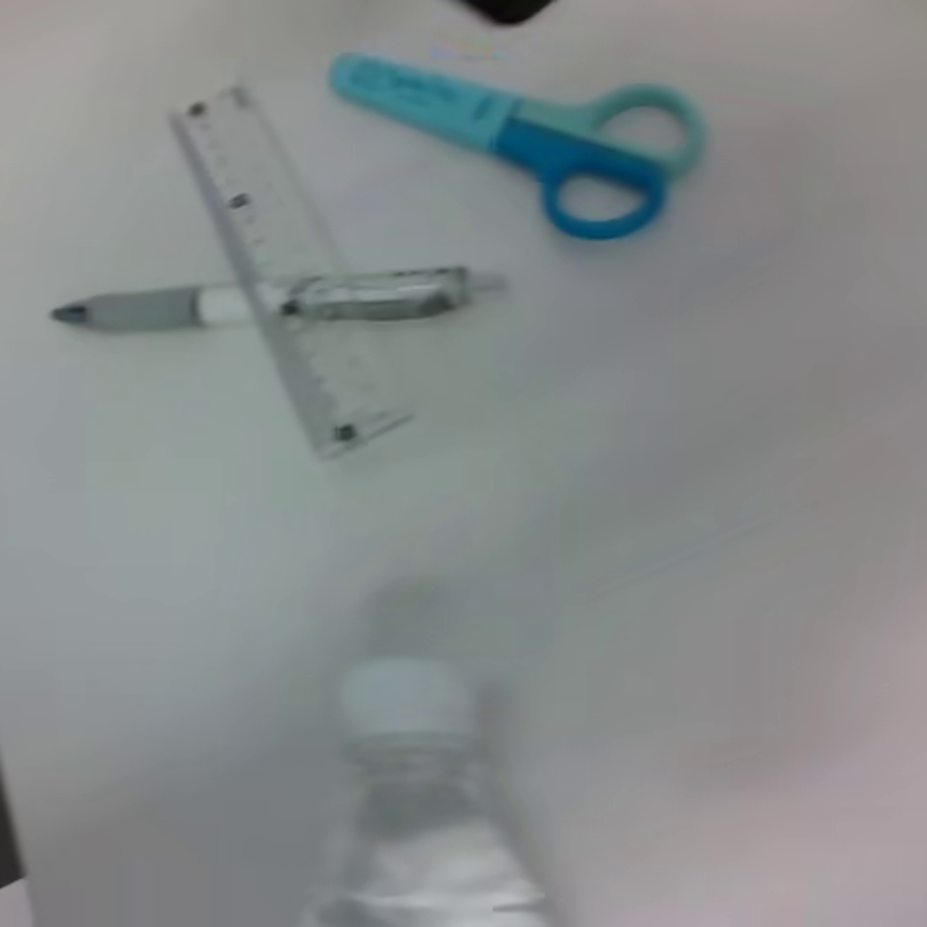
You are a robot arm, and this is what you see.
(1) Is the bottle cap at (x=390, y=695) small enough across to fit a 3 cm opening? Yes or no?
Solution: Yes.
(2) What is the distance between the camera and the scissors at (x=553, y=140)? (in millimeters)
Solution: Around 343 mm.
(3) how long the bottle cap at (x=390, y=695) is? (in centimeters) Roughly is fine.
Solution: Around 3 cm.
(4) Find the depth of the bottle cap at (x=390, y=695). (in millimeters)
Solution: Around 300 mm.
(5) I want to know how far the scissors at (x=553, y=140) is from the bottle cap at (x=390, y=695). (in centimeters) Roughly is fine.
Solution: Around 17 cm.
